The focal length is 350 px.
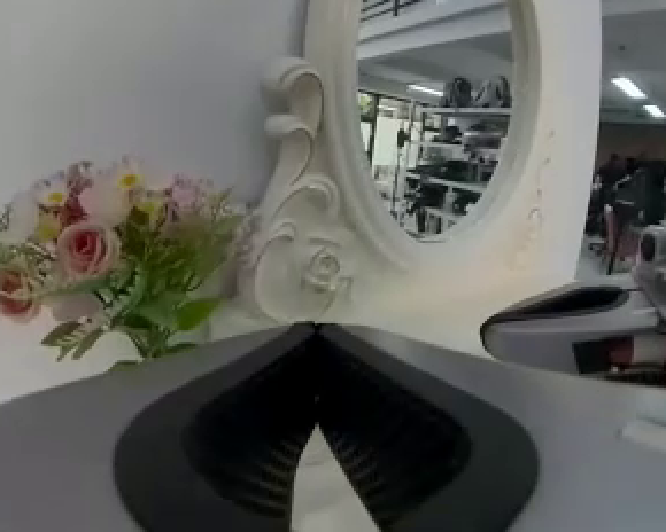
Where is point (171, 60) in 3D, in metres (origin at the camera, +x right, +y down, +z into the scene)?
(-0.168, -0.203, 0.288)

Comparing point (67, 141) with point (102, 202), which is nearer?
point (102, 202)

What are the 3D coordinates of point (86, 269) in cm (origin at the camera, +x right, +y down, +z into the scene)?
(-14.4, 0.9, 18.1)

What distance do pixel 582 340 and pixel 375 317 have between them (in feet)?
1.17

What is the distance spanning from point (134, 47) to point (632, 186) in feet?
21.15

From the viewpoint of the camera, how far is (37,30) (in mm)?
208

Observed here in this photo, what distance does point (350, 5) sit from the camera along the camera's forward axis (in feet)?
1.02

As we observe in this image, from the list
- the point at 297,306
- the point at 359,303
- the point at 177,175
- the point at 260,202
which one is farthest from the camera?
the point at 359,303

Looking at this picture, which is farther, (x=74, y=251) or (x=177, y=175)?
(x=177, y=175)

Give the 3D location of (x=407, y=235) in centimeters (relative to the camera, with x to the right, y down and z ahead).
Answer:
(10.6, -4.2, 49.3)

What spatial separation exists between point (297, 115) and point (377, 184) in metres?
0.14

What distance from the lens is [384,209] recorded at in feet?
1.46

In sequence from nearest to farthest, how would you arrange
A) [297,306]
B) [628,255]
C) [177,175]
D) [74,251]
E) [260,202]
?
[74,251] → [177,175] → [260,202] → [297,306] → [628,255]

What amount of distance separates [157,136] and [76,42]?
12.6 centimetres

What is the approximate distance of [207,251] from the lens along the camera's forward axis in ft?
0.87

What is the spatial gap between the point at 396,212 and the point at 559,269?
0.70m

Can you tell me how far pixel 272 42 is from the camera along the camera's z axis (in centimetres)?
33.5

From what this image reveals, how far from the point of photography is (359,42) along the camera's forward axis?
14.32 inches

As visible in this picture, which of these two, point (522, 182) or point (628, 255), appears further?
point (628, 255)

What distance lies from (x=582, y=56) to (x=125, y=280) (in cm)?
113.2

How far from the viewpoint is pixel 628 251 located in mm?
4520

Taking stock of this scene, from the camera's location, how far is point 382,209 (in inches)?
17.36

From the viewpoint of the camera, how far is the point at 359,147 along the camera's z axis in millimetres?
384
